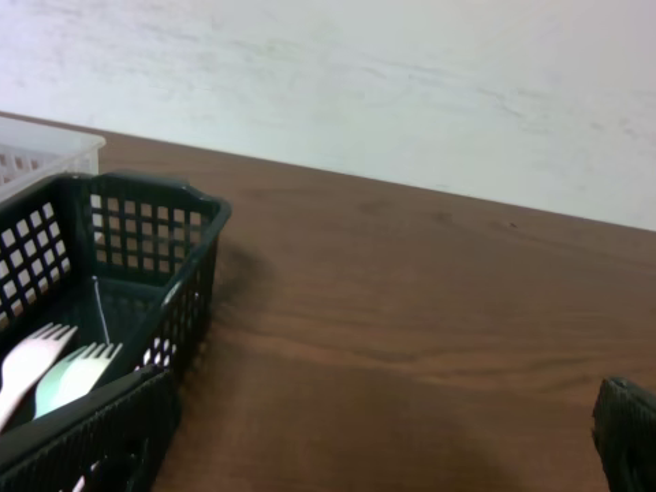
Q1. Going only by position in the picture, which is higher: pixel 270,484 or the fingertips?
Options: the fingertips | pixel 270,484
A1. the fingertips

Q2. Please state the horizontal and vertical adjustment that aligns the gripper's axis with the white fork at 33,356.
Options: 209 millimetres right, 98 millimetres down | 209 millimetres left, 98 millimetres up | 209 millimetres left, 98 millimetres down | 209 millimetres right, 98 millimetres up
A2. 209 millimetres left, 98 millimetres down

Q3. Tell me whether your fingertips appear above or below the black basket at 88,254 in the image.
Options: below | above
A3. below

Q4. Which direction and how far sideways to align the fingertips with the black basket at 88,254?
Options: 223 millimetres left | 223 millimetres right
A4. 223 millimetres left

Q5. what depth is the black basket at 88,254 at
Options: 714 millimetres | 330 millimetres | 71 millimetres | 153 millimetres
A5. 330 millimetres

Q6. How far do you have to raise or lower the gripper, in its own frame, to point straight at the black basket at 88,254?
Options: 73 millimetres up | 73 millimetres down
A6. 73 millimetres down

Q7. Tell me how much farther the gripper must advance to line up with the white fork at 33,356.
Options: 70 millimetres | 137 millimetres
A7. 137 millimetres

